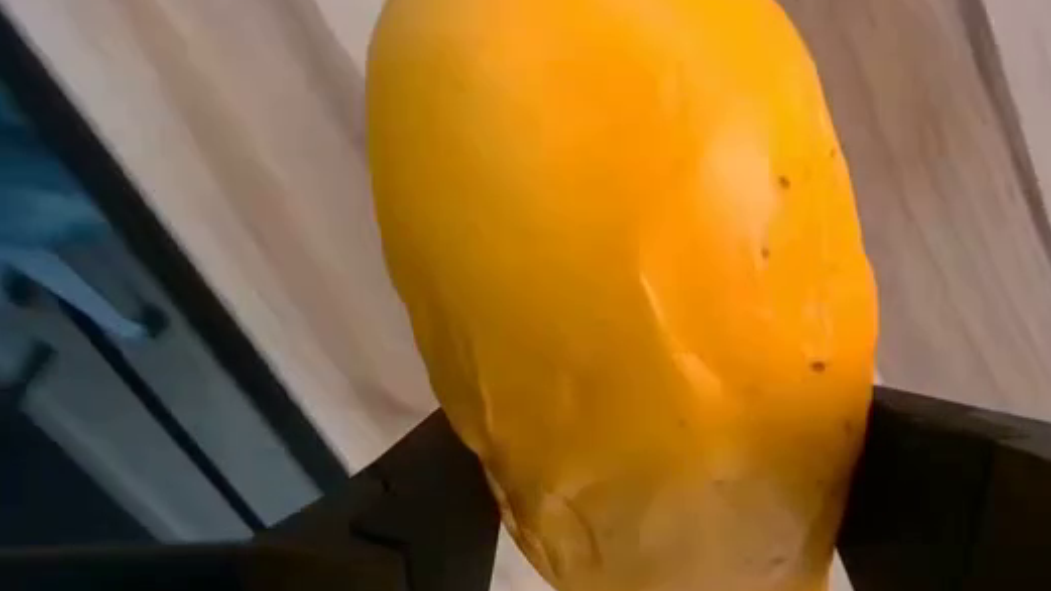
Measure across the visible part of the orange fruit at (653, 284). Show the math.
True span ≈ 5.2 cm
Opposite edges: (415, 341), (861, 236)
Span in pixels = √((861 − 415)² + (341 − 236)²) = 458 px
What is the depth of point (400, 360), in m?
0.214
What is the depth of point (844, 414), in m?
0.075
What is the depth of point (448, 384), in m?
0.075
